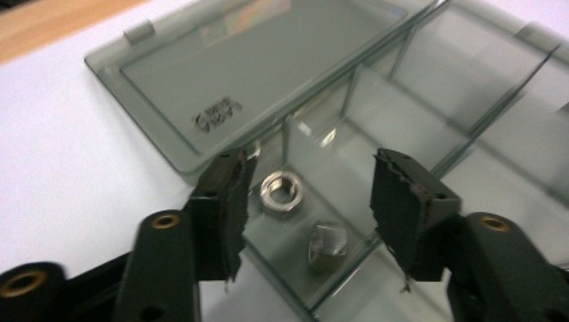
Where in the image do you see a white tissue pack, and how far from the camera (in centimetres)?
not found
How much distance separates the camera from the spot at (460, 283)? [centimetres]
6.6
